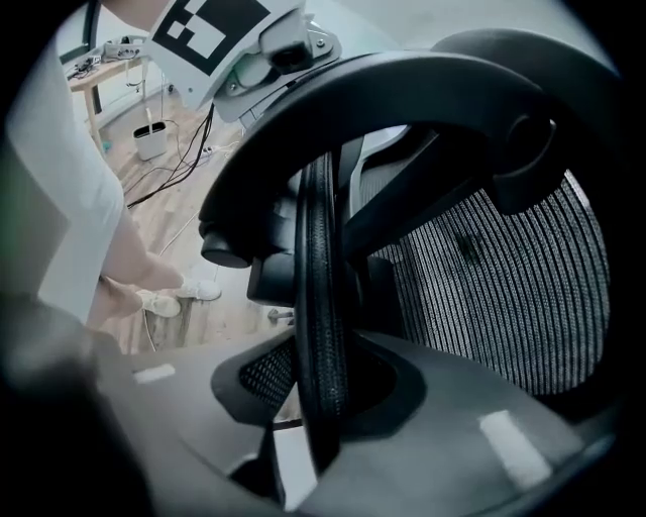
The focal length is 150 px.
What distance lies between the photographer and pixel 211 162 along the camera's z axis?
1.007m

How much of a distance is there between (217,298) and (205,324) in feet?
0.529

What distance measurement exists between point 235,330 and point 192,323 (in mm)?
244

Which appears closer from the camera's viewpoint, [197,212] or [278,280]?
[278,280]

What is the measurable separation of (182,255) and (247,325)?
0.570m

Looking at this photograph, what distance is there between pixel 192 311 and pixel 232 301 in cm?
23.5

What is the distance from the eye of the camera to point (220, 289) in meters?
0.778

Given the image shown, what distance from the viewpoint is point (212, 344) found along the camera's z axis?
643mm

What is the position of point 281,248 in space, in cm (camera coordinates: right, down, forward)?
(-2.4, -0.4, 8.3)

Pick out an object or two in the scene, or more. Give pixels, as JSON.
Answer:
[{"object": "mesh", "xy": [505, 283]}]

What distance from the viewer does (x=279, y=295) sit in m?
0.077

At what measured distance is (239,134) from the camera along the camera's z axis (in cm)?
128.9

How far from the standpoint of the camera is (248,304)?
83.5cm

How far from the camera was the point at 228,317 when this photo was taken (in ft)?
2.451

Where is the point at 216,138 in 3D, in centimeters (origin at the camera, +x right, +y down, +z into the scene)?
(-106.9, -116.0, 110.6)

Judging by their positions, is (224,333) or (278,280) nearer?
(278,280)

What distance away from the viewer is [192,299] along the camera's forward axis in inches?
26.41

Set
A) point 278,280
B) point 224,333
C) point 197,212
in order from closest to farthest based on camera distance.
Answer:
point 278,280 < point 224,333 < point 197,212
